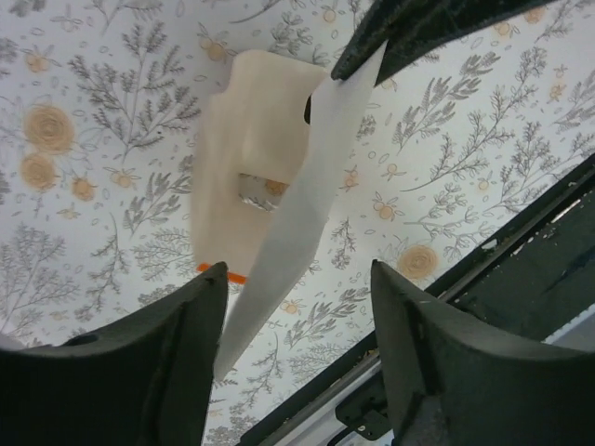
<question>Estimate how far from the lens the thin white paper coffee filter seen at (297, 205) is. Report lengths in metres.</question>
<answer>I'd say 0.116 m.</answer>
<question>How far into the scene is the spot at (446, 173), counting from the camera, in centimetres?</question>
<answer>About 33.2 cm from the camera.</answer>
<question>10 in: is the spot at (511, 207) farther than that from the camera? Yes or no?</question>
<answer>yes</answer>
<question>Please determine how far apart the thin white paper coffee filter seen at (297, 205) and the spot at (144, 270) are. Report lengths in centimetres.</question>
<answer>Around 29.0 cm, point to point.</answer>
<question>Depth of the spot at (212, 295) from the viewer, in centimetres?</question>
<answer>It's roughly 12.6 cm from the lens.</answer>
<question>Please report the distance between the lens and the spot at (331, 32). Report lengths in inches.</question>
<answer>Somewhere near 11.3 in.</answer>
